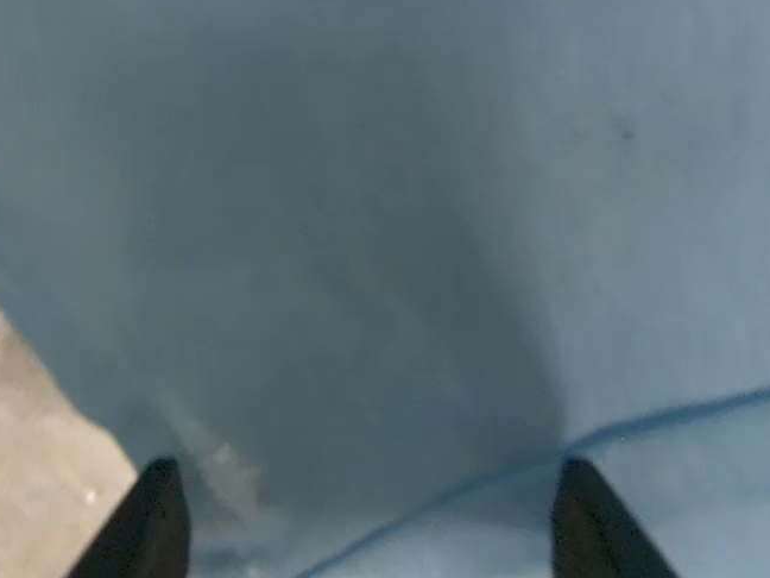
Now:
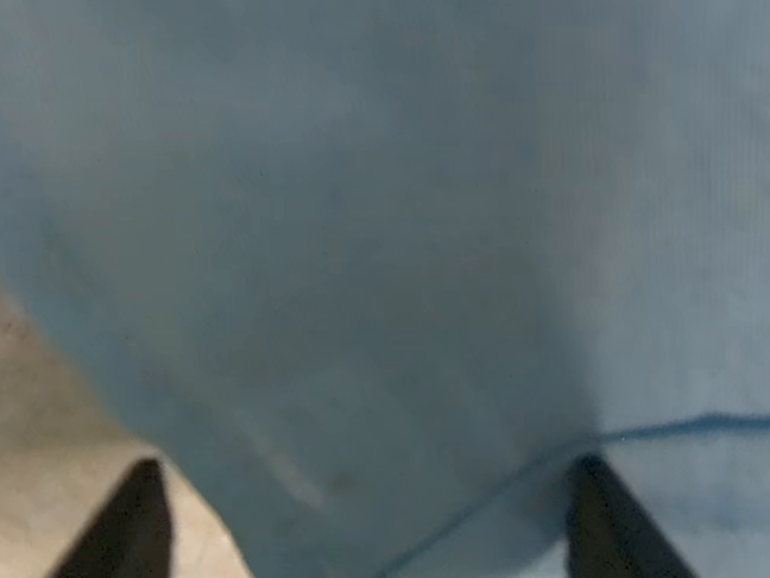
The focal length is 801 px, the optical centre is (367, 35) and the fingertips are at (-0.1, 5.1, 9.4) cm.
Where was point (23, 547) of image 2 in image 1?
[18, 534]
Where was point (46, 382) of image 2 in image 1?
[29, 388]
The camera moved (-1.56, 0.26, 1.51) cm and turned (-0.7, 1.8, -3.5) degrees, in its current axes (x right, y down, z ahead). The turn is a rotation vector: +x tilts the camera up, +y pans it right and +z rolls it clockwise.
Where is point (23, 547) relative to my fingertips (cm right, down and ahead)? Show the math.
Same point in image 1: (18, 534)
Lens distortion: small
With the camera's turn undone = (18, 534) rotated by (0.7, -1.8, 3.5) degrees = (-40, 505)
Shift in x = -40 - 23 = -63 px
Pixels from centre = -40 - 367 = -407 px
Depth = (focal length × move right - pixels from centre × move ahead) / shift = (801 × (-1.56) - (-407) × 1.51) / (-63) = (-1249.56 - (-614.57)) / (-63) = -634.99 / (-63) = 10.1 cm
Right of the camera ≈ -4.3 cm
Down from the camera ≈ 6.0 cm
From the fingertips = (right, down, depth) - fingertips = (-4.3, 6.0, 10.1) - (-0.1, 5.1, 9.4) = (-4.2, 0.9, 0.7) cm
If I closed now, would that point be between the fingertips? maybe
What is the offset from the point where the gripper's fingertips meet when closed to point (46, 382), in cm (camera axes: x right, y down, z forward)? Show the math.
Same point in image 1: (29, 388)
Lens distortion: small
With the camera's turn undone = (29, 388) rotated by (0.7, -1.8, 3.5) degrees = (-20, 359)
Shift in x = -20 - 46 = -66 px
Pixels from centre = -20 - 367 = -387 px
Depth = (focal length × move right - pixels from centre × move ahead) / shift = (801 × (-1.56) - (-387) × 1.51) / (-66) = (-1249.56 - (-584.37)) / (-66) = -665.19 / (-66) = 10.1 cm
Right of the camera ≈ -4.0 cm
Down from the camera ≈ 4.1 cm
From the fingertips = (right, down, depth) - fingertips = (-4.0, 4.1, 10.1) - (-0.1, 5.1, 9.4) = (-3.9, -1.0, 0.7) cm
If I closed now, would that point be between the fingertips? maybe
